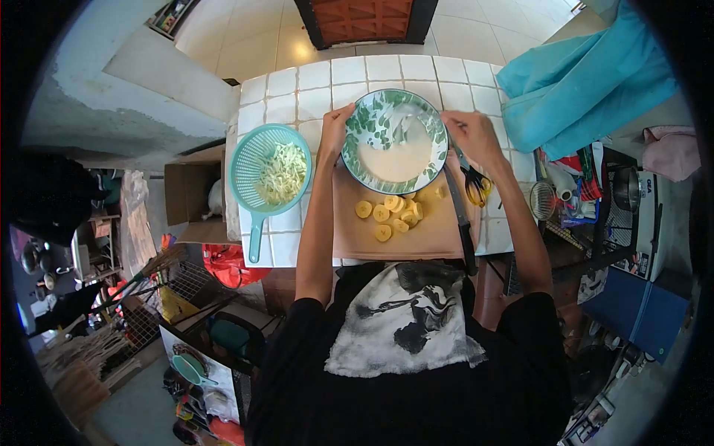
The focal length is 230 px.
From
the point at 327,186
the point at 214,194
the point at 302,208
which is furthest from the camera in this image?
the point at 214,194

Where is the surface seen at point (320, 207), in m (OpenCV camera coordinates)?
(-0.068, -0.034, 0.400)

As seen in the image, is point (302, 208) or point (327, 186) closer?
point (327, 186)

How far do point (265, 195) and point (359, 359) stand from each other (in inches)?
14.99

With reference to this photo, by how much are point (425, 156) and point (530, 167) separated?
28.7 centimetres

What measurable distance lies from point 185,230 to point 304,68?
678 millimetres

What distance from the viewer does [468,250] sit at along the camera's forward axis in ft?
1.481

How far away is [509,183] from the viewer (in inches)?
11.98

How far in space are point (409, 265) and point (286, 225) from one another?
0.277m

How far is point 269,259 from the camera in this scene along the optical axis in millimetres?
504

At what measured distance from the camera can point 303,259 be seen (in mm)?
384

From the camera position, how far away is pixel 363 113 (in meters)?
0.421

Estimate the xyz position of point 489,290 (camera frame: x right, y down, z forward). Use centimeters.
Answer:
(66.0, 32.2, 98.5)

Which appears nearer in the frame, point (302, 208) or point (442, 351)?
point (442, 351)

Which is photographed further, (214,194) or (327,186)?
(214,194)

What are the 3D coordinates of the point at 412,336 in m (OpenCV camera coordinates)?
(0.067, 0.139, 0.258)

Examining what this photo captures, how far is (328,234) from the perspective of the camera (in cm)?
41.1

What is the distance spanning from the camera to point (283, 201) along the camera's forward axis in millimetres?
451

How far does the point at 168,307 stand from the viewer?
1251mm

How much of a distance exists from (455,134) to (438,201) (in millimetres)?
156

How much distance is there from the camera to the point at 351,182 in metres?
0.464

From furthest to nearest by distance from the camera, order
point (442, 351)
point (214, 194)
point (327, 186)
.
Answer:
point (214, 194) > point (327, 186) > point (442, 351)

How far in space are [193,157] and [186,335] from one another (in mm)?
988
